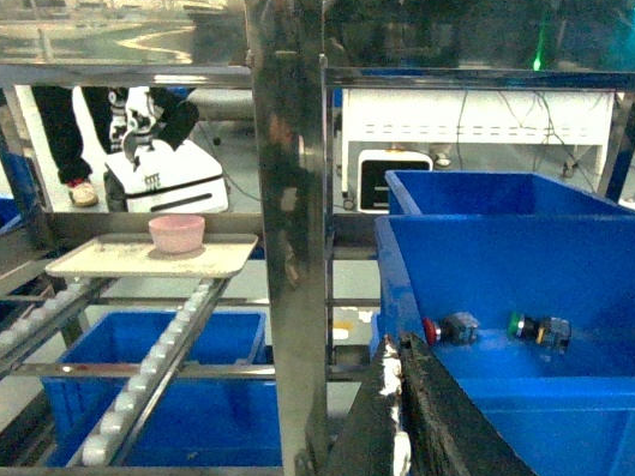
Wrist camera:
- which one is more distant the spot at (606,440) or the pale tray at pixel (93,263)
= pale tray at pixel (93,263)
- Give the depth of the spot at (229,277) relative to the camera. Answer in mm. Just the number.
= 939
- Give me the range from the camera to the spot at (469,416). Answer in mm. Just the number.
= 74
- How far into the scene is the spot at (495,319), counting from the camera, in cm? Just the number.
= 67.0
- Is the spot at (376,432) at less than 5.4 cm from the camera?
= No.
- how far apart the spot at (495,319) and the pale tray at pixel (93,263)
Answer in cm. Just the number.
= 75.6
